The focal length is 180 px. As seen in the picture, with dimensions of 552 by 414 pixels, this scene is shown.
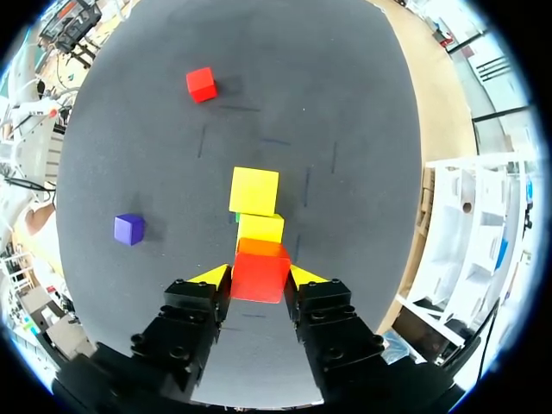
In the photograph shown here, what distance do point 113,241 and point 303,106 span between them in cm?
32.7

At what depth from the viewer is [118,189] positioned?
195 millimetres

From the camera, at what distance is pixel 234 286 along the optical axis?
3.47 inches

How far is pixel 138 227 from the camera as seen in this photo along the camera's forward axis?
0.610 ft

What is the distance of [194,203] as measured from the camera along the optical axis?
0.662 ft

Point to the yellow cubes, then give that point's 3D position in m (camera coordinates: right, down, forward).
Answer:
[254, 191], at (-0.006, -0.007, 0.119)

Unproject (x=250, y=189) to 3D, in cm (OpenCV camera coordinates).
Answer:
(-0.9, -0.8, 11.9)

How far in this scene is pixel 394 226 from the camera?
0.709 ft

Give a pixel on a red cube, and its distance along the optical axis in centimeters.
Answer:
(256, 268), 8.8 centimeters

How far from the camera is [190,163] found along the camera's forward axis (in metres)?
0.199

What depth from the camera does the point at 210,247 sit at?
205 mm

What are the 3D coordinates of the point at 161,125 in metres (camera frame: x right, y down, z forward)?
(-0.133, -0.098, 0.194)

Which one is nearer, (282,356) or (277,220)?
(277,220)

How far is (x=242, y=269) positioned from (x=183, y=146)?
0.172 m

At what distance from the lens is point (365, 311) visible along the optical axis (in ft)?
0.730

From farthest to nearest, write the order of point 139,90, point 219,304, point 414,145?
point 414,145
point 139,90
point 219,304

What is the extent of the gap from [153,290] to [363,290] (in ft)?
1.007

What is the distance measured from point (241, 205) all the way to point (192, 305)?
72 millimetres

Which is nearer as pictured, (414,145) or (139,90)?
(139,90)
